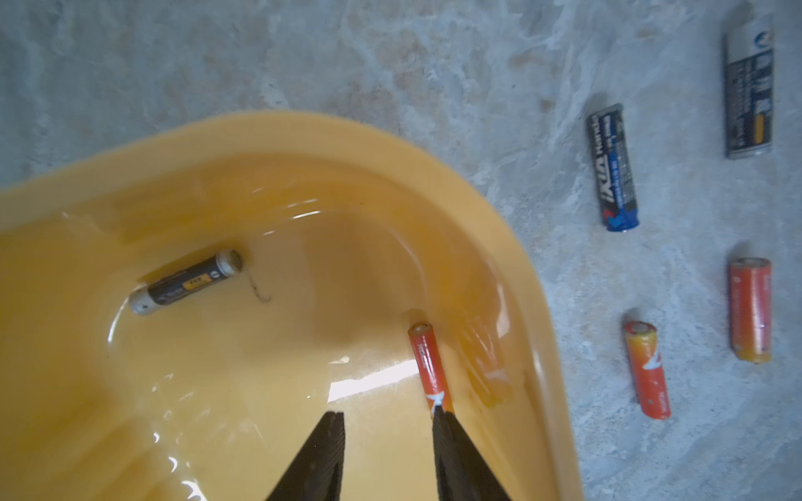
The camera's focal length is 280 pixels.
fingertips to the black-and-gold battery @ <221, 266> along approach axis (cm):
3
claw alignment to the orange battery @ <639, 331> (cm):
10 to the right, 1 up
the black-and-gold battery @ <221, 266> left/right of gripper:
left
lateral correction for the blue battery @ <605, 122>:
right
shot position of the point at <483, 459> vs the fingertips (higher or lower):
lower
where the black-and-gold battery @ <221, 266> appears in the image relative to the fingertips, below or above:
above
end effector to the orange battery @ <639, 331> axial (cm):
3
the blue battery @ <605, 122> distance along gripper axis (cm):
5
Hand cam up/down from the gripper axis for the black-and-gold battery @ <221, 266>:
up
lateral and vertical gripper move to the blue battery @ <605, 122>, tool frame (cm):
8 to the right, 8 up
